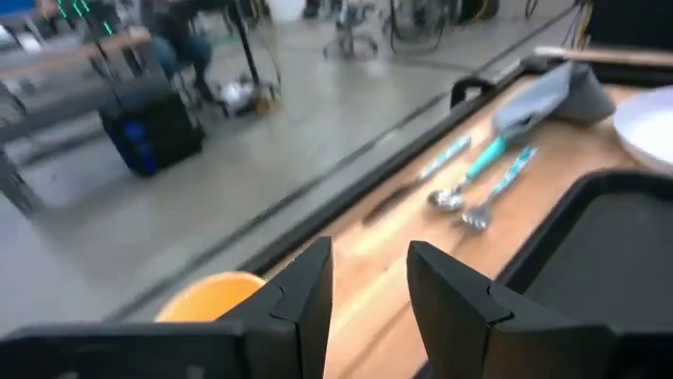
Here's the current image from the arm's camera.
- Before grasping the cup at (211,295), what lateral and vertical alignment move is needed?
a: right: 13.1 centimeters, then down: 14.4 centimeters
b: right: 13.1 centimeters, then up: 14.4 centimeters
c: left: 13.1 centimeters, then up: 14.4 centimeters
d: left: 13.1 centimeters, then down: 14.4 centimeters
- d: left: 13.1 centimeters, then down: 14.4 centimeters
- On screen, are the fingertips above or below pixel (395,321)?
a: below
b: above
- b: above
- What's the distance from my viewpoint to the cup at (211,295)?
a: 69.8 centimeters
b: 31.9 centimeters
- b: 31.9 centimeters
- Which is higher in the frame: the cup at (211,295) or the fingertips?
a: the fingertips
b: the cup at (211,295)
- a: the fingertips
